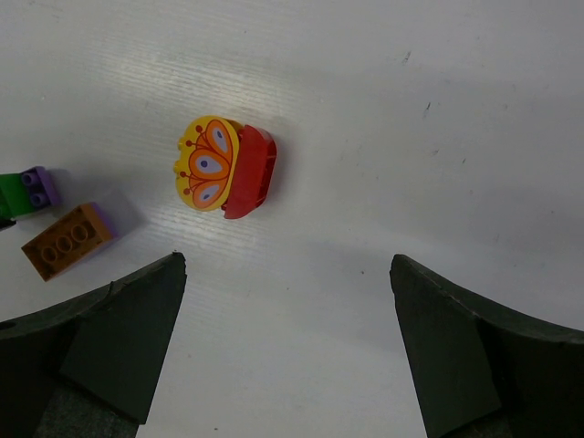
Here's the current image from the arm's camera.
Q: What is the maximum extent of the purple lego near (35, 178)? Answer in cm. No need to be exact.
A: 3 cm
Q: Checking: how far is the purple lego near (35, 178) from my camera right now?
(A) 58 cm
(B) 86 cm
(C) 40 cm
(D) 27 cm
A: (D) 27 cm
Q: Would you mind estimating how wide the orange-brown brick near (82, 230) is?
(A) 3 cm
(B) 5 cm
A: (A) 3 cm
